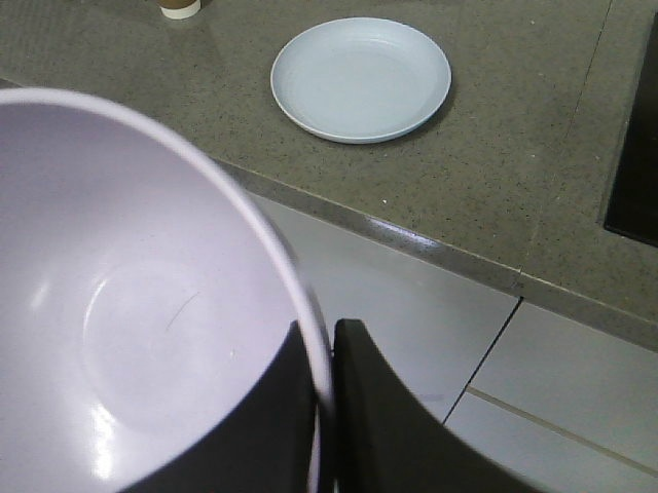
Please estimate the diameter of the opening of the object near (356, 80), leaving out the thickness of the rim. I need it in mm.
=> ~212 millimetres
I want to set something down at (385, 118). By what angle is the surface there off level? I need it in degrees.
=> ~3 deg
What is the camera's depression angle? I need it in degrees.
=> ~58 deg
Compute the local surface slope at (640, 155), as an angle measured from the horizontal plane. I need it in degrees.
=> ~1 deg
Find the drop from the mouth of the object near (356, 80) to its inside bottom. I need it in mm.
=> ~23 millimetres
